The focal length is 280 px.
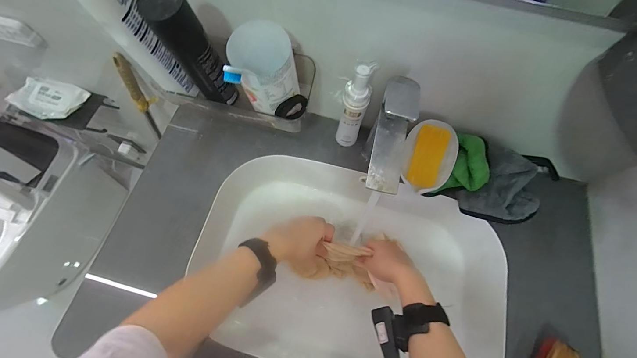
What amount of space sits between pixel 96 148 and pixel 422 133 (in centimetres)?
112.6

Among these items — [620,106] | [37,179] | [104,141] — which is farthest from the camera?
[104,141]

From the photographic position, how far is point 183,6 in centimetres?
30.7

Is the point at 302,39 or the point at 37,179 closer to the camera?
the point at 302,39

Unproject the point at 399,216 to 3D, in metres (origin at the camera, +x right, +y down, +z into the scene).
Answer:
(0.176, 0.080, 0.603)

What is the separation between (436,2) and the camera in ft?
1.113

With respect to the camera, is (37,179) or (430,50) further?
(37,179)

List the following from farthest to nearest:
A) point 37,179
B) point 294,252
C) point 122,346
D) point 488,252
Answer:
point 37,179 → point 488,252 → point 294,252 → point 122,346

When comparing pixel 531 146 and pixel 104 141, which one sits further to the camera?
pixel 104 141

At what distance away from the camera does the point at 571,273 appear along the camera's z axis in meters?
0.465

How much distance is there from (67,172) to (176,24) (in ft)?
3.207

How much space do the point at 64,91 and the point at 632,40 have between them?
1078 mm

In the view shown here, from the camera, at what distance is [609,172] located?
0.467 meters

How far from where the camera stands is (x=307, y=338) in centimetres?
50.2

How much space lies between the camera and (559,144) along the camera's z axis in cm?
44.5

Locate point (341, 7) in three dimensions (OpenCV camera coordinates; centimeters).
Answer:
(3.1, -23.2, 37.6)

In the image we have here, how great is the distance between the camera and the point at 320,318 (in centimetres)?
52.6

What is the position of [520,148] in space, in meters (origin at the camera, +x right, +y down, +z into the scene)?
(0.340, -0.051, 0.469)

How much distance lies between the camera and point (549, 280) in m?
0.464

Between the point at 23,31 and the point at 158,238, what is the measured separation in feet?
1.644

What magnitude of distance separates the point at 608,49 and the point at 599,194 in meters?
0.310

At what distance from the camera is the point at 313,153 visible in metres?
0.534

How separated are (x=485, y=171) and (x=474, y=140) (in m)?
0.054
